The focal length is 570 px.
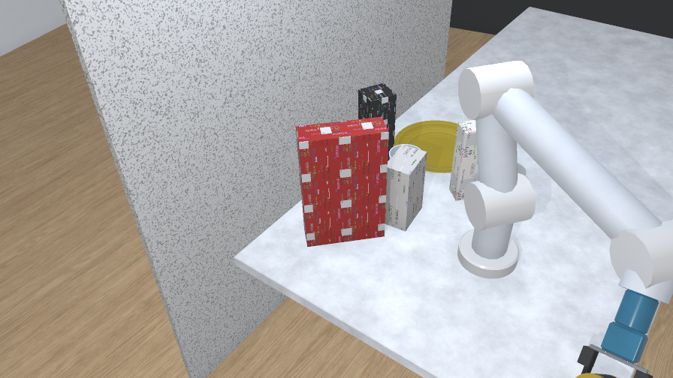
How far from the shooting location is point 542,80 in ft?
5.999

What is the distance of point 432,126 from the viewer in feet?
5.294

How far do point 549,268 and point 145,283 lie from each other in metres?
1.693

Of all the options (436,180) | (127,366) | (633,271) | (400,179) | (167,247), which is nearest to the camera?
(633,271)

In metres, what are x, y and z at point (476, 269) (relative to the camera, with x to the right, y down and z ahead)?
(0.293, 0.169, 1.190)

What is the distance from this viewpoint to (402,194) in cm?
124.8

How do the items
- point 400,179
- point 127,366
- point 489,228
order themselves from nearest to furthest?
point 489,228 < point 400,179 < point 127,366

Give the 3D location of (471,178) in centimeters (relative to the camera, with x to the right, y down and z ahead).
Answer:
(32.1, -2.4, 135.3)

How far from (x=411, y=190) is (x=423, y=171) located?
60 mm

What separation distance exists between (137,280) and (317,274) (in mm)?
1399

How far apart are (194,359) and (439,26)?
167.6 cm

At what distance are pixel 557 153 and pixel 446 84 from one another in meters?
0.904

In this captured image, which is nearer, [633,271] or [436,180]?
[633,271]

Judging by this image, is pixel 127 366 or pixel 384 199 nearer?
pixel 384 199

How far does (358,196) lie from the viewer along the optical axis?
1.211 m

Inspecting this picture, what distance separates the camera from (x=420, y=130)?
1.604 m

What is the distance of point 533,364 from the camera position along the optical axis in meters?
1.038

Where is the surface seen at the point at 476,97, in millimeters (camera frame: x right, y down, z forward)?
(254, -166, 1032)

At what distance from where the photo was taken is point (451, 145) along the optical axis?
156.3cm

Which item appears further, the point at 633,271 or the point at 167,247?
the point at 167,247

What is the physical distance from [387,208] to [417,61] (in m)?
1.304

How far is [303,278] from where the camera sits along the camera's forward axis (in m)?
1.211

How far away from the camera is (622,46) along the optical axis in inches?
78.56
